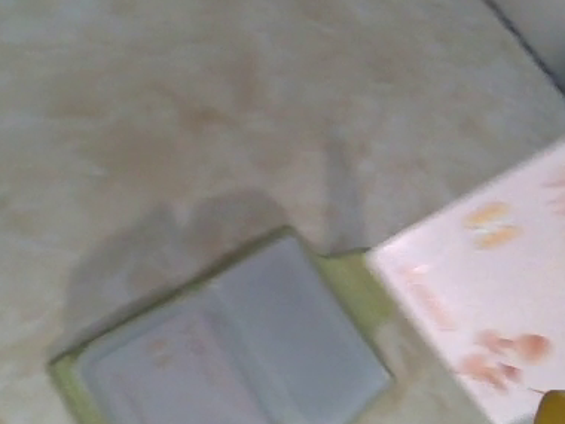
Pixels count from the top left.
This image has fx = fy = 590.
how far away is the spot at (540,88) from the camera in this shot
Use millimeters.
That's 581 mm.

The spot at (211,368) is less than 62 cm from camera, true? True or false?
True.

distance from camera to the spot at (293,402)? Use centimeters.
The camera is 29.0 cm from the spot at (293,402).

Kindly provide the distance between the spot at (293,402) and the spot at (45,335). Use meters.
Estimated: 0.123 m.

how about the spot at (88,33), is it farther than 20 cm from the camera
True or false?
True.

